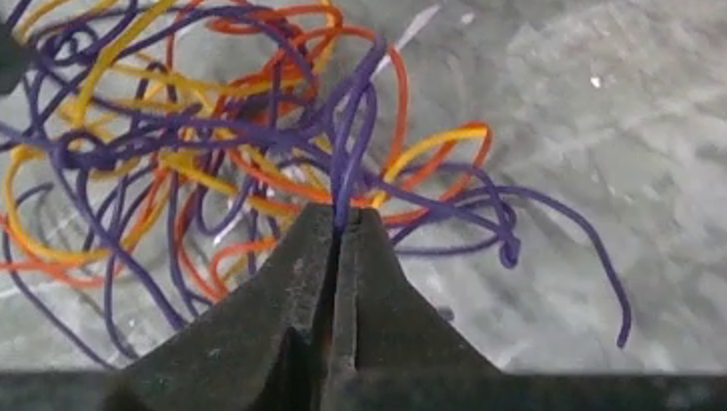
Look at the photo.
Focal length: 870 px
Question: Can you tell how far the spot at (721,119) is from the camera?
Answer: 199 millimeters

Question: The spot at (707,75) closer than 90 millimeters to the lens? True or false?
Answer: false

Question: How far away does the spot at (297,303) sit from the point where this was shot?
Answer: 100 millimeters

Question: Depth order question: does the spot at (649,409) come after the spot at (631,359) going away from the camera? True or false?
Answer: false

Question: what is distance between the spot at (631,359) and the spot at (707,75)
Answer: 69 millimeters

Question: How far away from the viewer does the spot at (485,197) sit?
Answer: 219 millimeters

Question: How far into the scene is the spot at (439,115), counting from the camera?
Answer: 223 millimeters

